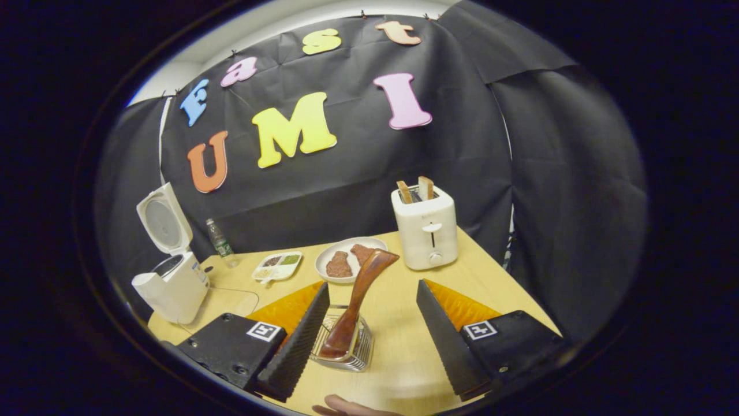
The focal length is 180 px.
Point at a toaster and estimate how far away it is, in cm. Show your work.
Location: (424, 217)
Endpoints: (398, 231), (456, 220)
Size in the image = sqrt((456 - 398)^2 + (231 - 220)^2) = 59 px
True size: about 12.0 cm
Depth = focal length * true size / size in the image = 180 * 12.0 / 59 = 36.6 cm
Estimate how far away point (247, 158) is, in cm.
63.3
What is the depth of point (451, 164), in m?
0.643
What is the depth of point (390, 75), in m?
0.543
